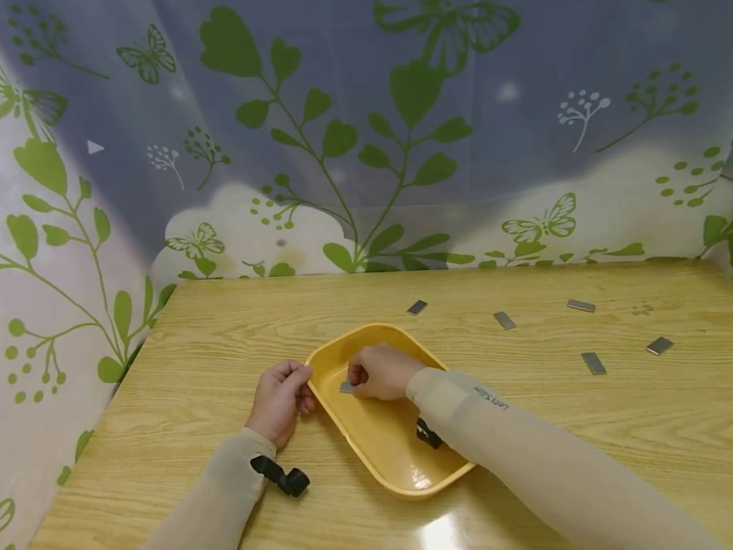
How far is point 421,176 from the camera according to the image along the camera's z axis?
1.917 feet

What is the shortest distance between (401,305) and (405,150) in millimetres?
294

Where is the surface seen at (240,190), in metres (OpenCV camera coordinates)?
(-0.207, -0.156, 0.630)

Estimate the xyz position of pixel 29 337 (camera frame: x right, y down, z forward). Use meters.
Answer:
(-0.399, 0.083, 0.424)

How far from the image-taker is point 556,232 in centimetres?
66.7

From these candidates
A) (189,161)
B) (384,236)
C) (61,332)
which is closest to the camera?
(61,332)

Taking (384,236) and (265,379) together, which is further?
(384,236)

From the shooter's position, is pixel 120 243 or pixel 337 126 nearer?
pixel 337 126

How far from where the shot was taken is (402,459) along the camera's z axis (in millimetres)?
484

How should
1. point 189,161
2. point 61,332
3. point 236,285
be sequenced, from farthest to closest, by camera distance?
point 236,285
point 189,161
point 61,332

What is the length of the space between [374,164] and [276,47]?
0.203 m

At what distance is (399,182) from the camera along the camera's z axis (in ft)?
1.939

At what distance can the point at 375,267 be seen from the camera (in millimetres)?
778

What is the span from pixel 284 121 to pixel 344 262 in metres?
0.321

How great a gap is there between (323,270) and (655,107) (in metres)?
0.548

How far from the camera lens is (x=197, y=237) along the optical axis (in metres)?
0.716

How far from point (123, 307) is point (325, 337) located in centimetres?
34.5

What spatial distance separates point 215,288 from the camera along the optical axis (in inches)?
30.76

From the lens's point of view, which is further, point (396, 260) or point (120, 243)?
point (396, 260)

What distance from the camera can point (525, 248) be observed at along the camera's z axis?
70.0cm

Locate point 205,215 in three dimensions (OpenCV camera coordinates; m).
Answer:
(-0.292, -0.121, 0.686)

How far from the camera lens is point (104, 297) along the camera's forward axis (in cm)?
58.5

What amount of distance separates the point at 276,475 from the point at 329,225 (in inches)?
17.02
